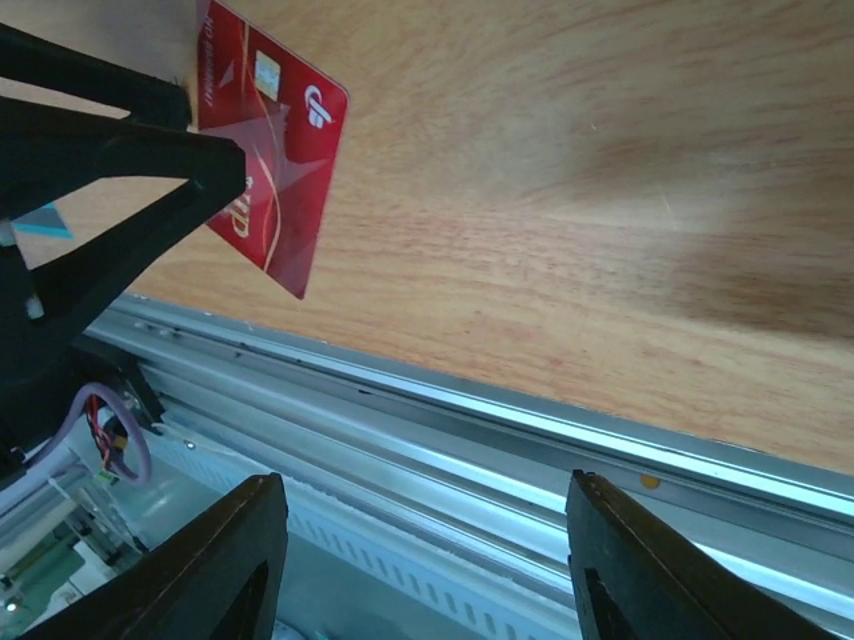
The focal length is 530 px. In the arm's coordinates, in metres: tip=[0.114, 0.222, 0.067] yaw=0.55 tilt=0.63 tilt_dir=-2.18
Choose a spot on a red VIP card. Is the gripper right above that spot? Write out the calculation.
Red VIP card: pixel (264, 99)
Spot straight below the gripper: (559, 323)
Gap right in the picture ~ -0.095 m
Gap up in the picture ~ 0.041 m
Picture right, in the arm's axes = (cos(yaw), sin(yaw)) = (cos(0.55), sin(0.55)) = (0.853, 0.523)
Picture up, in the arm's axes = (-sin(yaw), cos(yaw)) = (-0.523, 0.853)
Move = gap right * picture right + gap up * picture up = -0.095 * (0.853, 0.523) + 0.041 * (-0.523, 0.853) = (-0.102, -0.015) m
New position = tip + move = (0.114, 0.222) + (-0.102, -0.015) = (0.012, 0.207) m
Length of the move = sqrt((-0.102)**2 + (-0.015)**2) = 0.103 m
Lined up (within 0.02 m)? 0.103 >= 0.02, so no
